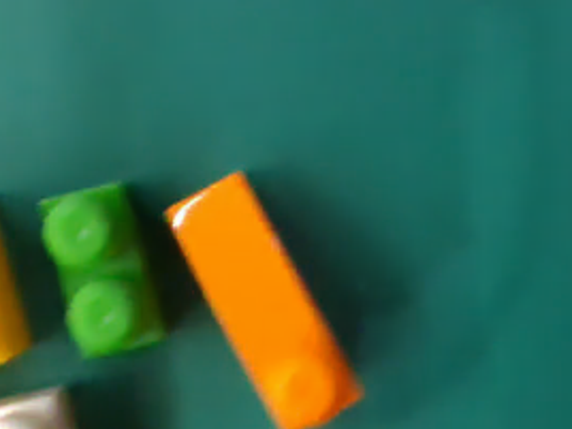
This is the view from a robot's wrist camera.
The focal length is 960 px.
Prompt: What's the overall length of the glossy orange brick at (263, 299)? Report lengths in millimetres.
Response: Along its longest axis, the glossy orange brick at (263, 299) measures 99 mm.

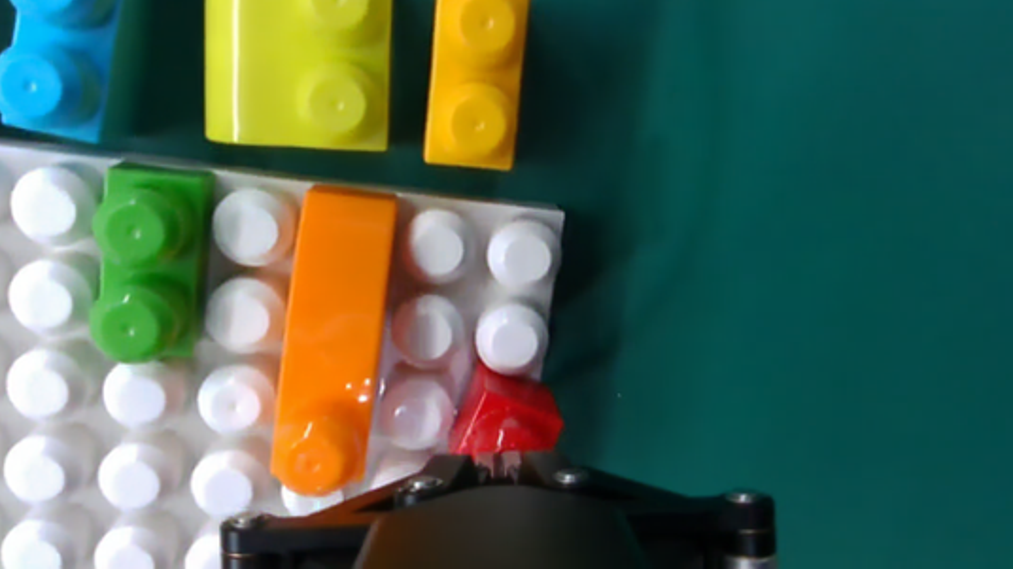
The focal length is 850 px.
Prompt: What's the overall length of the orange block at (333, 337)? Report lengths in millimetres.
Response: Along its longest axis, the orange block at (333, 337) measures 102 mm.

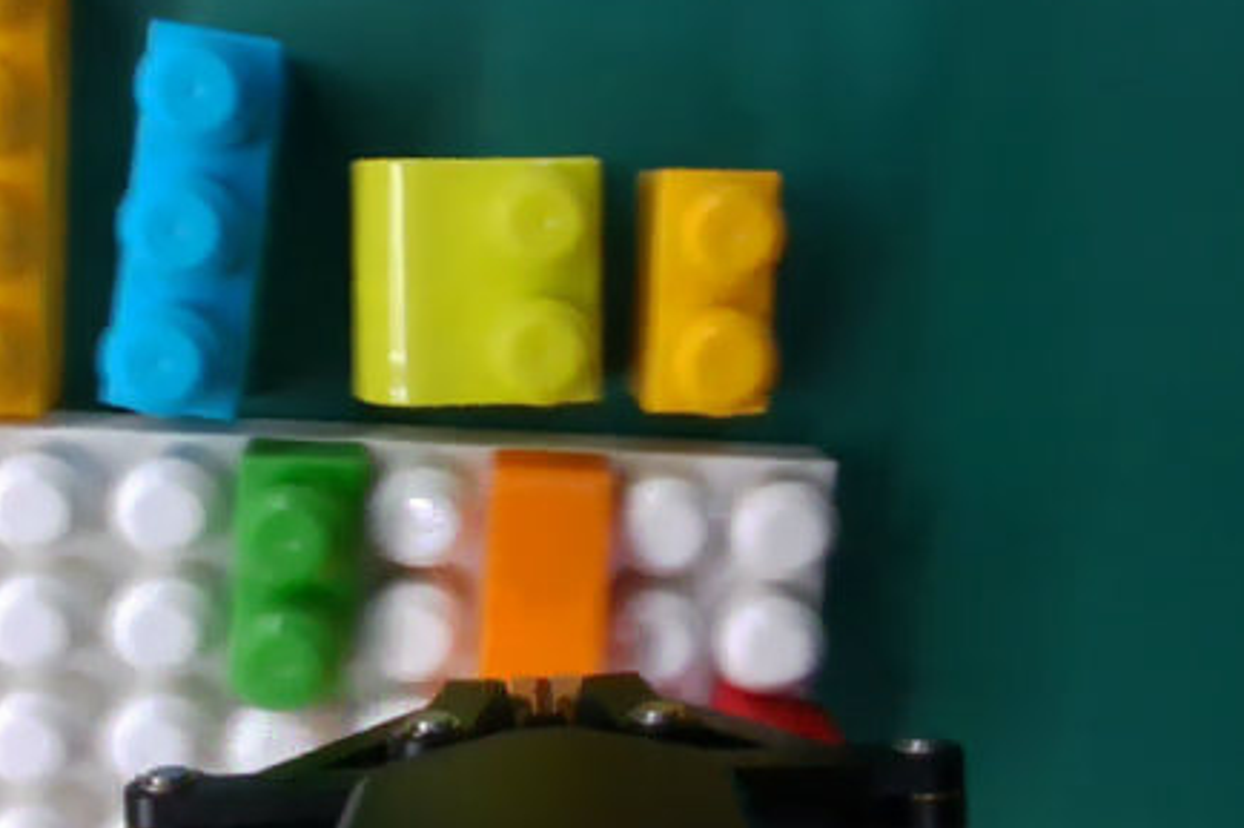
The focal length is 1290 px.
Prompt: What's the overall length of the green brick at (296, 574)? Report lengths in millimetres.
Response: Along its longest axis, the green brick at (296, 574) measures 66 mm.

